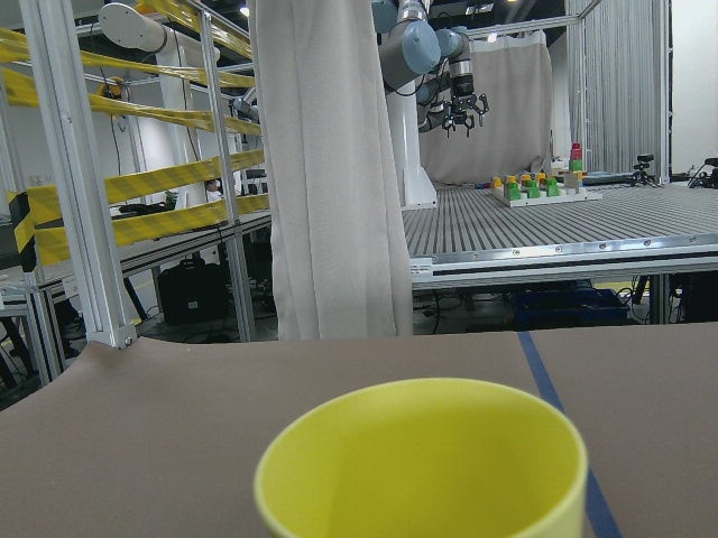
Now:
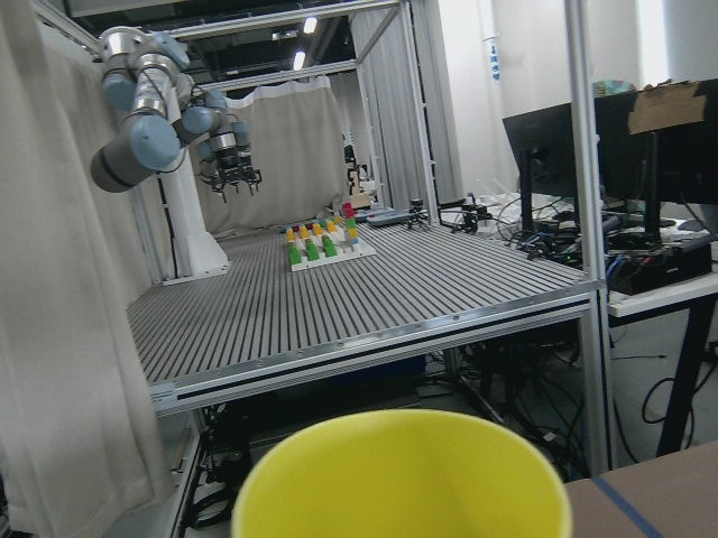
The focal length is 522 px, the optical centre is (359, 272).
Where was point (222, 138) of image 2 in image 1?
[461, 64]
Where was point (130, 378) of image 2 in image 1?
[395, 247]
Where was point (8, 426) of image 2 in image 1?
[297, 266]
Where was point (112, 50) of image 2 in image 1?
out of view
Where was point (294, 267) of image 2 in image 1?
[512, 203]
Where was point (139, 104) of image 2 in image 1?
[404, 15]
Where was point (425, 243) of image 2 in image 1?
[657, 194]
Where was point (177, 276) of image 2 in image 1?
hidden
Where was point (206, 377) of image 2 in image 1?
[463, 258]
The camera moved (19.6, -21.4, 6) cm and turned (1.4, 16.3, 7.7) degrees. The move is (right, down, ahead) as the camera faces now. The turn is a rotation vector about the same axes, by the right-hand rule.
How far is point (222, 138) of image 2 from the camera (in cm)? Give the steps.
In image 1: (461, 64)
Lens distortion: small
Without the rotation = (461, 64) rotated by (-1.4, -16.3, -7.7) degrees = (284, 78)
Parallax in x = 284 - 222 = 62 px
Pixels from centre = 284 - 359 = -75 px
Depth = (focal length * move right - pixels from centre * move ahead) / parallax = (522 * 19.6 - (-75) * 6) / 62 = (10231.2 - (-450)) / 62 = 10681.2 / 62 = 172.3 cm
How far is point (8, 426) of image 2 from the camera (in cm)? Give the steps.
In image 1: (297, 266)
Lens distortion: small
Without the rotation = (297, 266) rotated by (-1.4, -16.3, -7.7) degrees = (138, 298)
Parallax in x = 138 - 8 = 130 px
Pixels from centre = 138 - 359 = -221 px
Depth = (focal length * move right - pixels from centre * move ahead) / parallax = (522 * 19.6 - (-221) * 6) / 130 = (10231.2 - (-1326)) / 130 = 11557.2 / 130 = 88.9 cm
